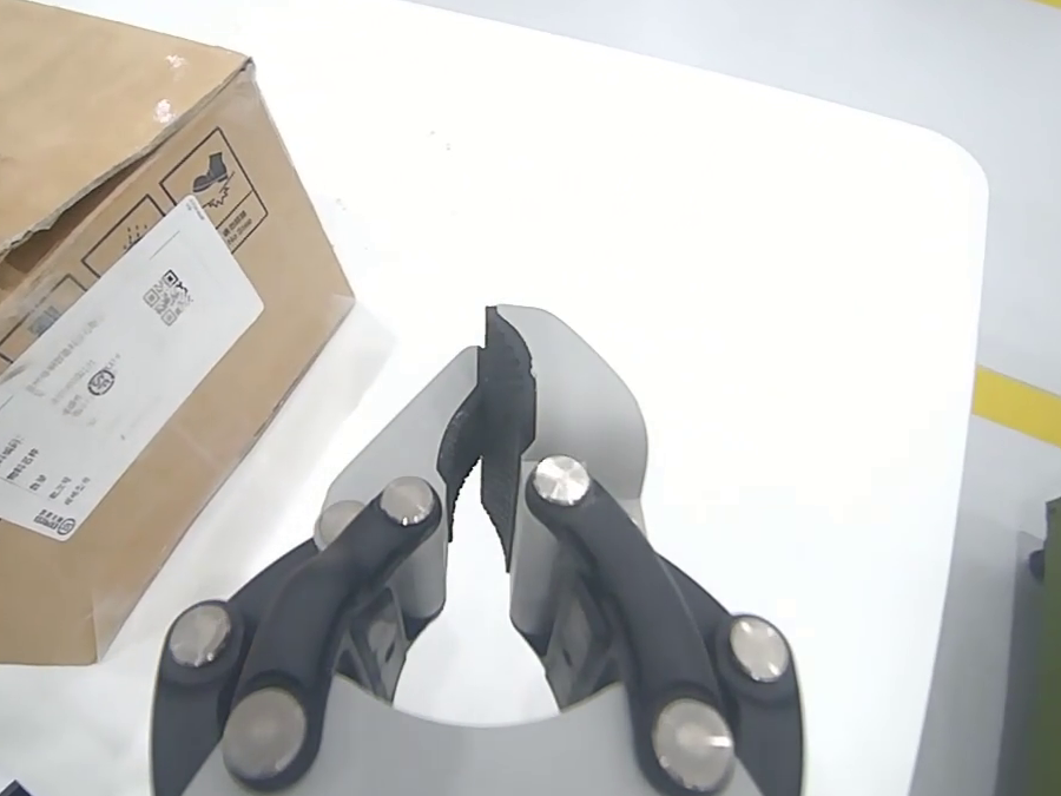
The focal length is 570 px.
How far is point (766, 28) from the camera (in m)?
1.449
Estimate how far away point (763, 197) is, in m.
0.370
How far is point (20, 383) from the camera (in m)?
0.185
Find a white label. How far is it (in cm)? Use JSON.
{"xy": [48, 439], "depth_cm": 20.2}
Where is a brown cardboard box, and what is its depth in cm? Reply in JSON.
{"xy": [18, 366], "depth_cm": 18.1}
